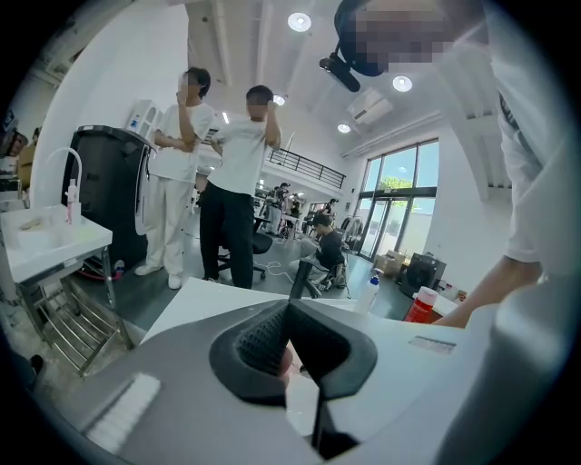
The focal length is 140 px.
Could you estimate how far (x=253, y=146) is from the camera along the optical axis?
0.839 meters

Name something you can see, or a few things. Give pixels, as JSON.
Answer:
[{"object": "red bottle", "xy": [418, 305]}]

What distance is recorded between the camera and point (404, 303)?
1821mm

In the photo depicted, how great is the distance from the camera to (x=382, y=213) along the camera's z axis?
14.455 ft

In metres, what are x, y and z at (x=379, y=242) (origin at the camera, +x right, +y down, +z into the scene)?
(3.059, 0.376, 4.276)

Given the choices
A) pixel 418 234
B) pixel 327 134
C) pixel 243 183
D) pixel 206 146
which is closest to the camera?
pixel 243 183

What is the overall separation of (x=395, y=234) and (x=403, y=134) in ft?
11.802

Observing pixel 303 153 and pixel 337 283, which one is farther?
pixel 303 153

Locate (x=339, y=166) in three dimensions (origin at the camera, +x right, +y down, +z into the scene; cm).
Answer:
(245.9, -334.5, 639.3)

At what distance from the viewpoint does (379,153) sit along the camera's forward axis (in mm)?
4666

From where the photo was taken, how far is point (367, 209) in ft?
16.883

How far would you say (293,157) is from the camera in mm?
5991

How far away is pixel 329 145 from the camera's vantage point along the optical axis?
6036mm

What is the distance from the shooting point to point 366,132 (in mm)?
4726

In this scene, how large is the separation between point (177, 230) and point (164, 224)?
10.8 cm

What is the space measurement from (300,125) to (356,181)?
12.364ft

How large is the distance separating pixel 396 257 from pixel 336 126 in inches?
239.47
